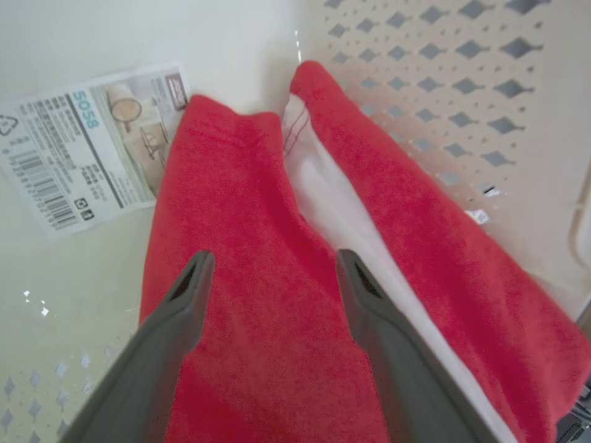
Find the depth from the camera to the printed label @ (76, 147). about 13.7 cm
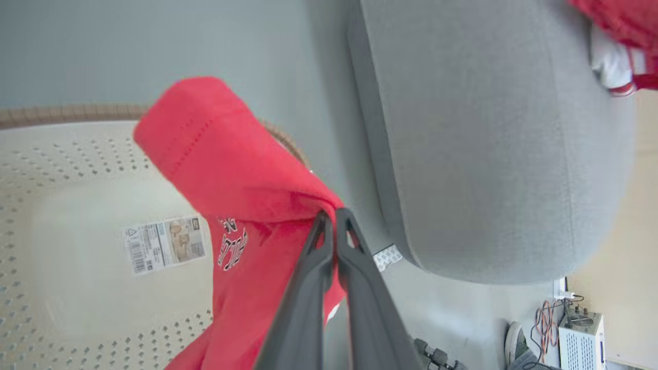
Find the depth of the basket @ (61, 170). about 22.5 cm
